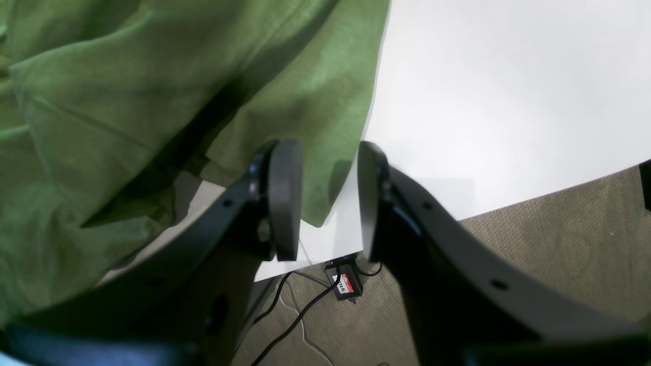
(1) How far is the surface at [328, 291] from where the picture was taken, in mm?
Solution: ~1013 mm
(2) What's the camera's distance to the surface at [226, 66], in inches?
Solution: ~6.1 in
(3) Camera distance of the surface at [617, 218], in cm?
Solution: ~79.7 cm
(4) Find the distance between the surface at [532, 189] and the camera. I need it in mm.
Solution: ~179 mm
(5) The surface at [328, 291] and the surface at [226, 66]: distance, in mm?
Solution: ~974 mm
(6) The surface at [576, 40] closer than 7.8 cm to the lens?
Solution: No
